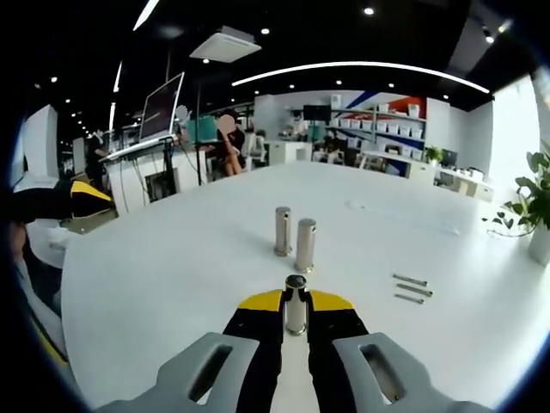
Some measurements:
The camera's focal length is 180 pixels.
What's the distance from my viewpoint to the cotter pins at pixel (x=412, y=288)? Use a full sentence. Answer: The cotter pins at pixel (x=412, y=288) lies at roughly 16.9 centimetres from the camera.
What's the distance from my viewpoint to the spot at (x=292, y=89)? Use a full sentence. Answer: The spot at (x=292, y=89) lies at roughly 471.2 centimetres from the camera.
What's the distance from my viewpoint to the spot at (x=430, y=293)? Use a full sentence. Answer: The spot at (x=430, y=293) lies at roughly 15.3 centimetres from the camera.
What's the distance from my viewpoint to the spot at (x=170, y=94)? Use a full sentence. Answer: The spot at (x=170, y=94) lies at roughly 46.8 centimetres from the camera.
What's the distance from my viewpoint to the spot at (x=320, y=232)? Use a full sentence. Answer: The spot at (x=320, y=232) lies at roughly 29.9 centimetres from the camera.
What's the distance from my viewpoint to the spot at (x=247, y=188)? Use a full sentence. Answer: The spot at (x=247, y=188) lies at roughly 52.4 centimetres from the camera.
